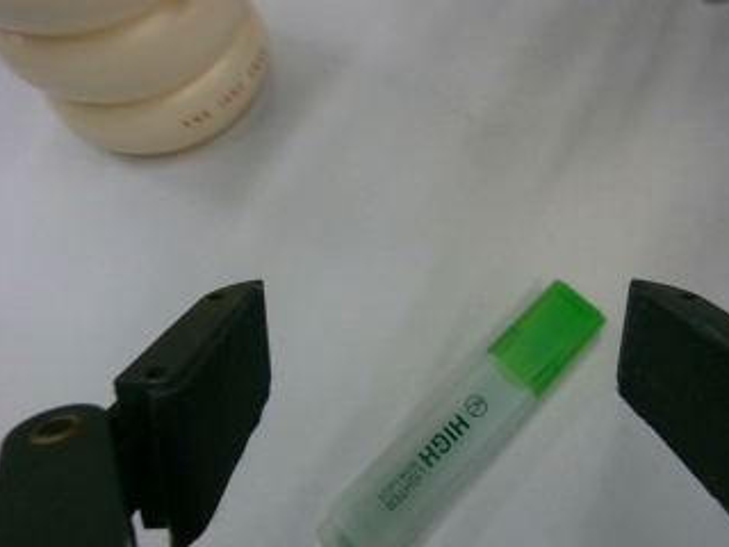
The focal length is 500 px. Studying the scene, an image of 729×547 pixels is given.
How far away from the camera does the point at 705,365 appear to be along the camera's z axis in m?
0.073

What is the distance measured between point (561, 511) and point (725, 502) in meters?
0.098

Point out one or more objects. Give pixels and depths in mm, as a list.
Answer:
- highlighter (459,438): 164 mm

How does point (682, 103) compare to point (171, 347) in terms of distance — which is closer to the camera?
point (171, 347)

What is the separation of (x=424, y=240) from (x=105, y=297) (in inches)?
5.28

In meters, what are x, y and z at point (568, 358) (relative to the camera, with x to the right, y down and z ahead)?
(0.072, 0.030, 0.169)

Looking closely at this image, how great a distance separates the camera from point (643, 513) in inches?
6.10

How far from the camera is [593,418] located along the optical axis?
0.554 ft

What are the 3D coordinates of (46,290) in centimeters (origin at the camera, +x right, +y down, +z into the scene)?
(-13.2, 0.7, 21.8)

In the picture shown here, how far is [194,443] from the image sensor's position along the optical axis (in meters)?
0.070

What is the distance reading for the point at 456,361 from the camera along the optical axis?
18.3 cm

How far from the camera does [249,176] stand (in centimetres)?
23.0

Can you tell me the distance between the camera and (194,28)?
0.617 ft

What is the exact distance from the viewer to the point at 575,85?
0.230m

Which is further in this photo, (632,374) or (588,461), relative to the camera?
(588,461)

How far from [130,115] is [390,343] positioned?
14.0 centimetres

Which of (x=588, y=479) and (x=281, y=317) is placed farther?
(x=281, y=317)
